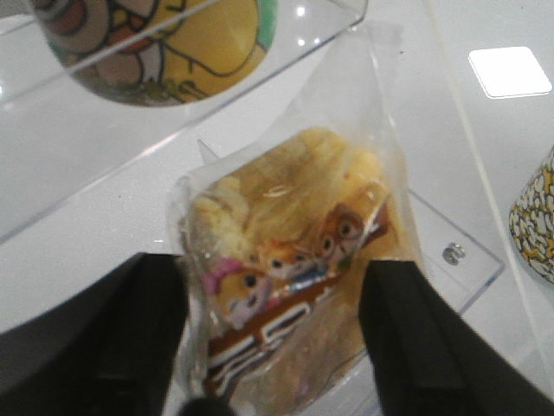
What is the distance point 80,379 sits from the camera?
0.248ft

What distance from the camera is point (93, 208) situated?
327mm

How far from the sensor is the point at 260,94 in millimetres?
391

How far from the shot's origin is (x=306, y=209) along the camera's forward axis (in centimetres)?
11.8

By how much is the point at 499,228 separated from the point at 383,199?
228 millimetres

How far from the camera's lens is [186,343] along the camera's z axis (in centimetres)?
11.6

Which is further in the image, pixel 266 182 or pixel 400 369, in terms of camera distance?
pixel 266 182

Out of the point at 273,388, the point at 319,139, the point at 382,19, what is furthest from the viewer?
the point at 382,19

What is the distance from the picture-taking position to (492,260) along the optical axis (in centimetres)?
29.5

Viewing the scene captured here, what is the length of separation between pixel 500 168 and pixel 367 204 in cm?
26.4

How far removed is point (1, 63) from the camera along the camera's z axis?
411 millimetres

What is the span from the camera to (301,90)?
391 mm

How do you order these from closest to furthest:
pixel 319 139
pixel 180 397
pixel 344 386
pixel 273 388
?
pixel 273 388 → pixel 319 139 → pixel 180 397 → pixel 344 386

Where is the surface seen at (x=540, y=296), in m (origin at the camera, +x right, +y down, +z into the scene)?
(0.172, 0.071, 0.280)

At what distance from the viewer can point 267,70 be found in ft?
1.328

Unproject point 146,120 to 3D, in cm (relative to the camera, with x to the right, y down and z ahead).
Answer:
(-11.6, -6.0, 37.8)

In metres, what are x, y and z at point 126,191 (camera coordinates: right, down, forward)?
(-0.118, 0.002, 0.334)

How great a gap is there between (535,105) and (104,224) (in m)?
0.373

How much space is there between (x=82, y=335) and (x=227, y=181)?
0.058 metres

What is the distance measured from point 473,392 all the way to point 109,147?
0.347m

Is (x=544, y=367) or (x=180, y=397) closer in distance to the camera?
(x=180, y=397)

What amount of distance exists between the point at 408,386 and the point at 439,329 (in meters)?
0.014
